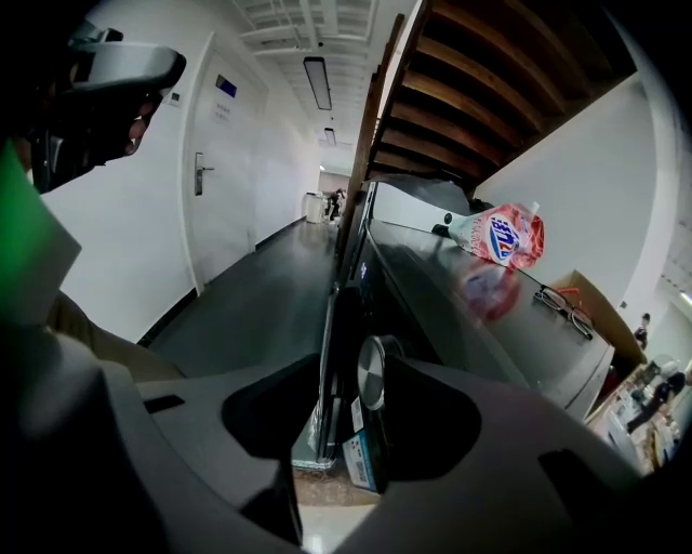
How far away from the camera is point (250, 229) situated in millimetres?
1915

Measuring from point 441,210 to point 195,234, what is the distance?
1.693m

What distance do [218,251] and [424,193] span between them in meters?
1.771

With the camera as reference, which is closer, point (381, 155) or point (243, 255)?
point (381, 155)

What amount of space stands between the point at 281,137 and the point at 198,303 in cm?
259.7

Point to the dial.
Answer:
[374,372]

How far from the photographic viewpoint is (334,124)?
9.302ft

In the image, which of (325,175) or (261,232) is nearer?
(261,232)

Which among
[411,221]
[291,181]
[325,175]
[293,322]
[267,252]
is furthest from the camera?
[325,175]

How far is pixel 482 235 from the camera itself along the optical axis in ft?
1.184

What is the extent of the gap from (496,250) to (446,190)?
0.432 metres

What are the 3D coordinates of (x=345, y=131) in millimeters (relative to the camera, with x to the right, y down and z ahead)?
(3, -3396, 3086)

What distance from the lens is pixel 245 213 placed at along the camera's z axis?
1.734 m

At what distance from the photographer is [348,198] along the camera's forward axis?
1.712 m

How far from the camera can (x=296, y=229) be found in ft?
11.492

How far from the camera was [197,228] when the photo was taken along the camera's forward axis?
1029 mm

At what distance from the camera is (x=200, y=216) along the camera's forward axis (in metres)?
1.035

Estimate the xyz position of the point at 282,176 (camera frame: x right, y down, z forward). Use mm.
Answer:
(-1103, -1747, 2511)
